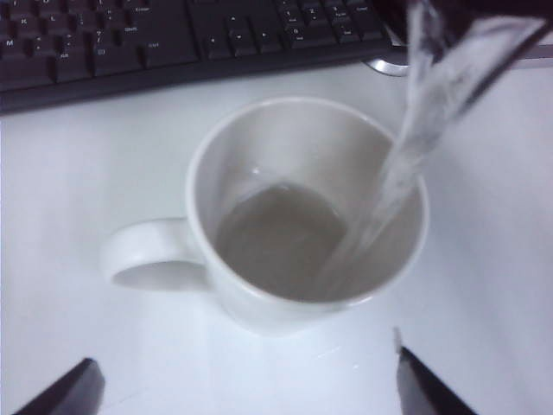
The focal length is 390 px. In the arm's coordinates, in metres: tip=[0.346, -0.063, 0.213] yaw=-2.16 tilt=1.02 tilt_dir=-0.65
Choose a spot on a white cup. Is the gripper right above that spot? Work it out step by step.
White cup: at (317, 144)
Spot straight below the gripper: (236, 400)
Error right in the picture ≈ 0.025 m
Error up in the picture ≈ 0.094 m
Picture right, in the arm's axes = (cos(yaw), sin(yaw)) = (cos(-2.16), sin(-2.16)) = (-0.556, -0.831)
Picture up, in the arm's axes = (-sin(yaw), cos(yaw)) = (0.831, -0.556)
Move = error right × picture right + error up × picture up = 0.025 × (-0.556, -0.831) + 0.094 × (0.831, -0.556) = (0.064, -0.073) m
Target = tip + move = (0.346, -0.063) + (0.064, -0.073) = (0.410, -0.136) m
Distance to move = √(0.064² + (-0.073)²) = 0.097 m
Lined up (within 0.02 m)? 0.097 ≥ 0.02, so no
